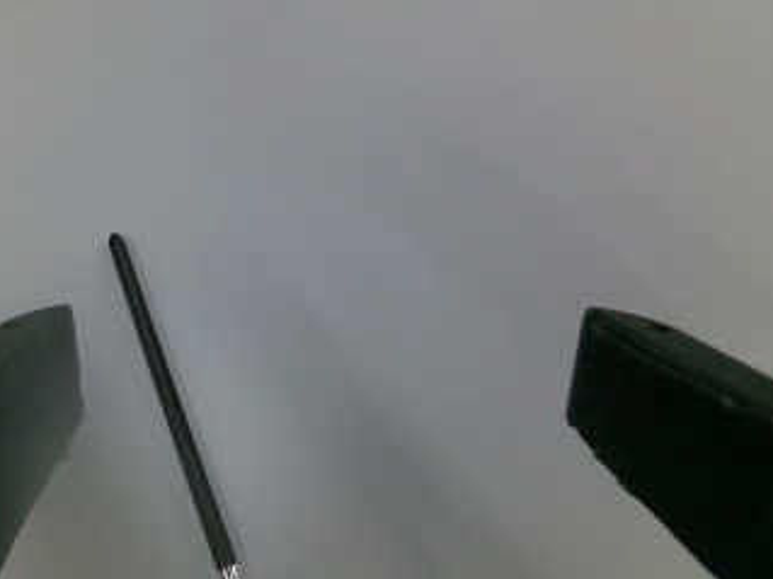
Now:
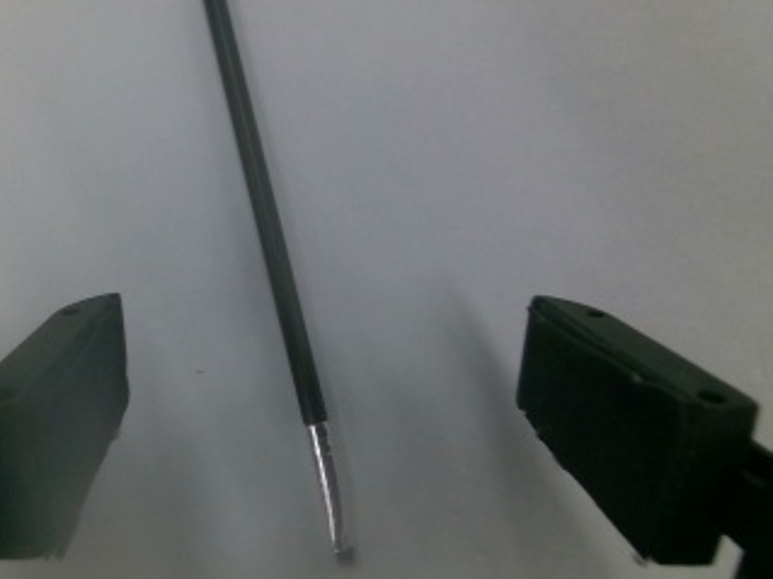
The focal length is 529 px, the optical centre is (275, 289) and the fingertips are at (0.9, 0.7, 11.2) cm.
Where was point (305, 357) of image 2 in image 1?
[206, 496]
